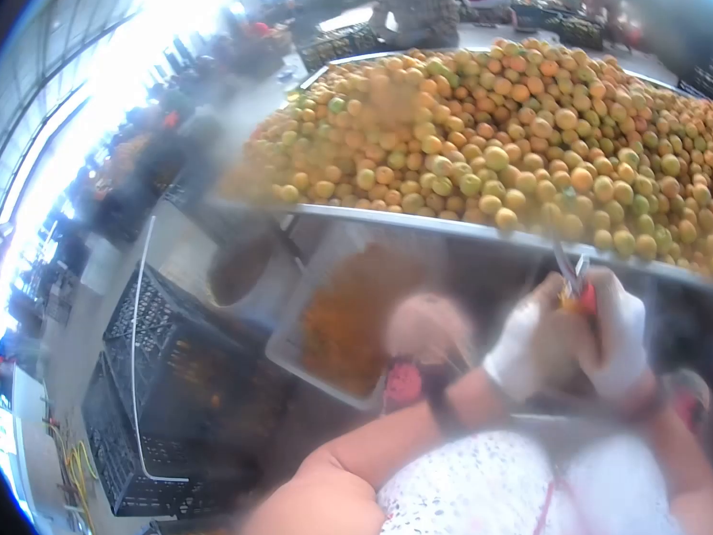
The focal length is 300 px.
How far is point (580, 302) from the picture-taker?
0.628 ft

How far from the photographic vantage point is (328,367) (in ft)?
2.655

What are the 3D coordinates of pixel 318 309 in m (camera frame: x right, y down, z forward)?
(-0.117, 0.126, 0.878)

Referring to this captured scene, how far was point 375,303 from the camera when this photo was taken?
2.877ft

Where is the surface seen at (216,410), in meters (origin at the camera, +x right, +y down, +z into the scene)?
(-0.477, 0.456, 0.809)

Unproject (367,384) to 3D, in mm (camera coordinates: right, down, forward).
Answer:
(22, 332, 792)

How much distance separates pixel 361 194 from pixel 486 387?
1.835 feet

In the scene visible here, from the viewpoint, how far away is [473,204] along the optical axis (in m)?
0.566

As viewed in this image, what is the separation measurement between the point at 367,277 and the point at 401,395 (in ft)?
1.686

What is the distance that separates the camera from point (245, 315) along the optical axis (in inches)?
34.29

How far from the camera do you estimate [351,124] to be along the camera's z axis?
2.530 feet

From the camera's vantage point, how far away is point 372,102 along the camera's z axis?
2.480 ft

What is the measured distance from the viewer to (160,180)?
8.397 feet

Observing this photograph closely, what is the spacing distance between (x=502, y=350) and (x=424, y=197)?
1.445 ft

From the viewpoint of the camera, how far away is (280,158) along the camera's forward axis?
0.830 m
